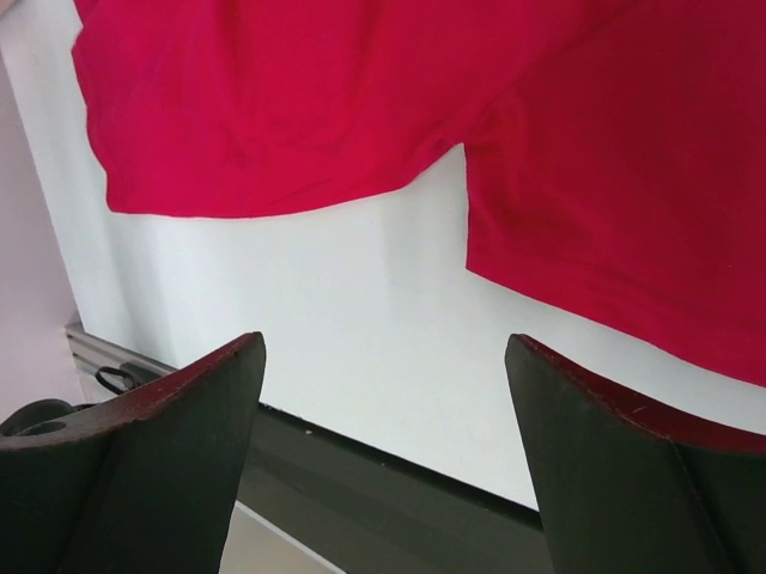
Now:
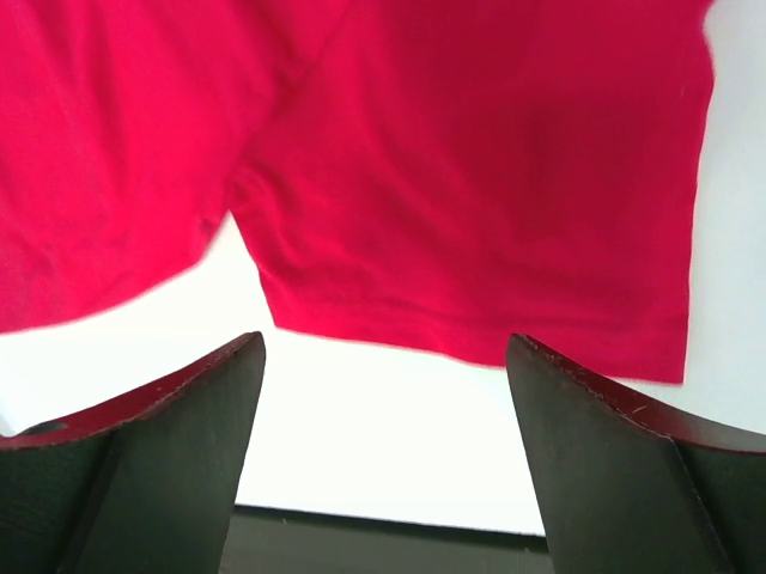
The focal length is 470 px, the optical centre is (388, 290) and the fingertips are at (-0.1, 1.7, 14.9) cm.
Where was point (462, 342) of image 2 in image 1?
[683, 335]
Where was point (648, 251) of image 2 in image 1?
out of view
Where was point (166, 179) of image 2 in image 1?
[407, 97]
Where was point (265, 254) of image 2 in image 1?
[485, 191]
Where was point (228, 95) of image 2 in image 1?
[516, 20]
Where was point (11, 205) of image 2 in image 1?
[233, 94]
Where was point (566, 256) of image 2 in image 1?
out of view
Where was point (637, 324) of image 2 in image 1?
out of view
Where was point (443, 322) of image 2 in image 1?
[670, 308]
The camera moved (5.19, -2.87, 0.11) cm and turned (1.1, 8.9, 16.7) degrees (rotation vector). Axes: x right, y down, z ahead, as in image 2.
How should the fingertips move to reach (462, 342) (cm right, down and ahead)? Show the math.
Match in image 1: (683, 335)
Lens distortion: small
With the camera's turn undone = (683, 335) rotated by (-1.1, -8.9, -16.7) degrees = (592, 270)
Parallax in x = 592 - 462 = 130 px
Pixels from centre = 592 - 388 = 204 px
Depth = (focal length * move right - pixels from centre * move ahead) / parallax = (470 * 5.19 - 204 * 0.11) / 130 = (2439.3 - 22.44) / 130 = 2416.86 / 130 = 18.6 cm
Right of the camera = (x - centre x) * depth / focal length = (462 - 388) * 18.6 / 470 = 2.9 cm
Down from the camera = (y - centre y) * depth / focal length = (342 - 290) * 18.6 / 470 = 2.1 cm
Offset = (right, down, depth) - fingertips = (2.9, 2.1, 18.6) - (-0.1, 1.7, 14.9) = (3.0, 0.4, 3.7) cm
Would the fingertips close on that exact spot? no
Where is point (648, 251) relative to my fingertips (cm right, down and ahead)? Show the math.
Match in image 1: out of view, so can't triangulate
Depth: about 14.5 cm
Right of the camera = (x - centre x) * depth / focal length = (648 - 388) * 14.5 / 470 = 8.0 cm
Down from the camera = (y - centre y) * depth / focal length = (251 - 290) * 14.5 / 470 = -1.2 cm
Offset = (right, down, depth) - fingertips = (8.0, -1.2, 14.5) - (-0.1, 1.7, 14.9) = (8.1, -2.9, -0.4) cm
Would the fingertips close on that exact spot? no
